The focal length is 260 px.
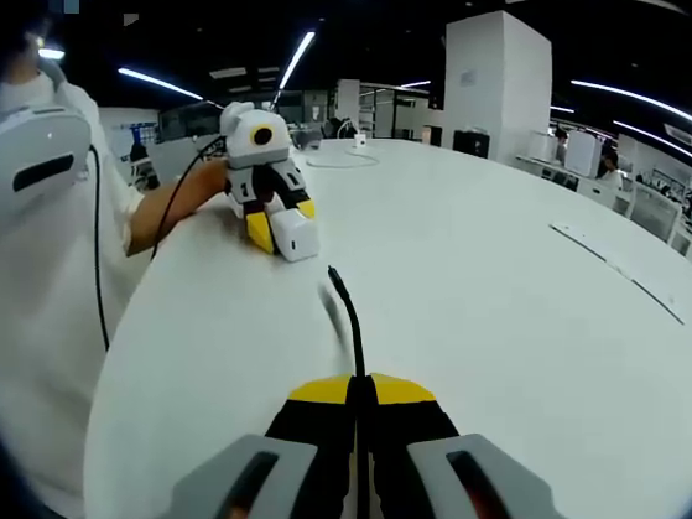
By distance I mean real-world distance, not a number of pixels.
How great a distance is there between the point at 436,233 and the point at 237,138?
0.863ft

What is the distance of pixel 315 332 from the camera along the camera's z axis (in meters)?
0.165

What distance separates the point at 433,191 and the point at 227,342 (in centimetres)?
44.7

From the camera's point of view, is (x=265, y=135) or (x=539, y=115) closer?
(x=265, y=135)

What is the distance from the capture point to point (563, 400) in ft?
0.321

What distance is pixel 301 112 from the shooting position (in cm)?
566.2

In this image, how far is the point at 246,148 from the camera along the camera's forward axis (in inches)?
10.56

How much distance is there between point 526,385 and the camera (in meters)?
0.115

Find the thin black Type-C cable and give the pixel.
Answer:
[357,342]

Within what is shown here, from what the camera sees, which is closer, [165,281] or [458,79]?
[165,281]

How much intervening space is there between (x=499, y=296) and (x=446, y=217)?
7.26 inches

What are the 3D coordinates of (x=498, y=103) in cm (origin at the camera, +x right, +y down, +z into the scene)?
(156.0, -164.8, 202.8)

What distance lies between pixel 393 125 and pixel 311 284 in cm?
664.6

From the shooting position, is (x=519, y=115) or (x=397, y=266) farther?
(x=519, y=115)

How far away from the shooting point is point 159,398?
0.356 ft

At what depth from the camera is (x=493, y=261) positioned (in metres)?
0.242

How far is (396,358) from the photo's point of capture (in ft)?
0.476

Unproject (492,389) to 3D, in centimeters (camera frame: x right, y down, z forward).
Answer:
(8.2, 7.4, 11.8)
